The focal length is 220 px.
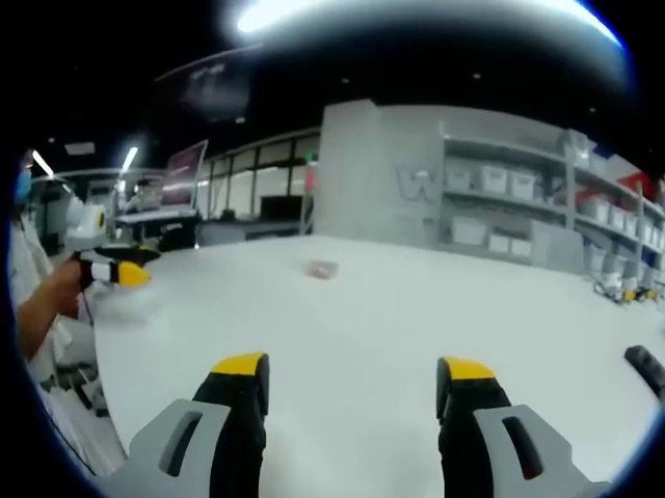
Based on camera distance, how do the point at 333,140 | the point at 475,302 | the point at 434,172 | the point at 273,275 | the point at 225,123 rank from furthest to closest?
the point at 333,140 → the point at 434,172 → the point at 225,123 → the point at 273,275 → the point at 475,302

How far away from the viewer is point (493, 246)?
6.166 feet

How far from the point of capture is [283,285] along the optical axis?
405 millimetres

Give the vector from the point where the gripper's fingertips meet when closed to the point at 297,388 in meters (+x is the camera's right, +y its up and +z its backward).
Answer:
(-0.051, -0.051, -0.025)

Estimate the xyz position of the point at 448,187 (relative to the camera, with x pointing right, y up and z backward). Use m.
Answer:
(1.104, 0.764, -2.143)

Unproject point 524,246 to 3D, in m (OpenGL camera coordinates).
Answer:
(1.694, 0.103, -1.610)

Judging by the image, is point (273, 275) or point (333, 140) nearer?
point (273, 275)

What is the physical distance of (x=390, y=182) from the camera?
271.8 centimetres

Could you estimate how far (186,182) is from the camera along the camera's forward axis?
1.905 feet

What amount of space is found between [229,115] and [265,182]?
3.852 meters

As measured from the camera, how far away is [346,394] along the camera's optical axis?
0.498 feet

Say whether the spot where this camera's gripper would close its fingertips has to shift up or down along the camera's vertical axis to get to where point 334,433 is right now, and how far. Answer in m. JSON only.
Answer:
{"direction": "down", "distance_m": 0.061}

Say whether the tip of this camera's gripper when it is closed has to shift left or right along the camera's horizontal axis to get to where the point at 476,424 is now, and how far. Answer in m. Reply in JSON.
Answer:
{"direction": "right", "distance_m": 0.030}

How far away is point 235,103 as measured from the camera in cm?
51.7

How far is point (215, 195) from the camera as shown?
4.426 meters

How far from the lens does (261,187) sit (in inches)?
160.20

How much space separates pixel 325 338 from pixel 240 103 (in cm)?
72.7

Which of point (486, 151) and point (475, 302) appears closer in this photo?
point (475, 302)

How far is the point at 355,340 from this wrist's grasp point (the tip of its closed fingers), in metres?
0.116

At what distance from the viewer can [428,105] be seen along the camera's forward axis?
2.393 metres

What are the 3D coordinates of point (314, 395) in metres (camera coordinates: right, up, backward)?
(-0.026, -0.109, -0.147)

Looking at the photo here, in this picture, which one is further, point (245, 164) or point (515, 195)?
point (245, 164)

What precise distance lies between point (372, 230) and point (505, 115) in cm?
260.7

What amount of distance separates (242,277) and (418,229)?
254.1 centimetres

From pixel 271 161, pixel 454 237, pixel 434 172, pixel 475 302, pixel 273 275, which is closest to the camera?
pixel 475 302

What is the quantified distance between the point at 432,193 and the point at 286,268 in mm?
2485

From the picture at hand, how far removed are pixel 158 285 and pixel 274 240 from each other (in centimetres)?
77.9
